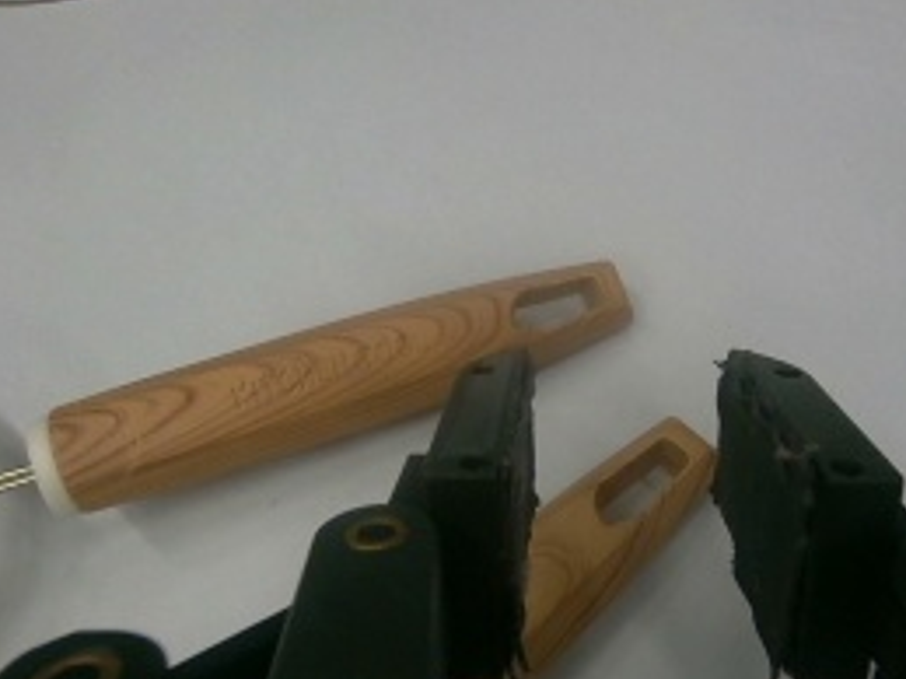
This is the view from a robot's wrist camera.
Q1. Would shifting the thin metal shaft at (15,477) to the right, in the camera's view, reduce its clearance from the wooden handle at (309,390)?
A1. yes

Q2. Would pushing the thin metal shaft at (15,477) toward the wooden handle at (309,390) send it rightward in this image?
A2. yes

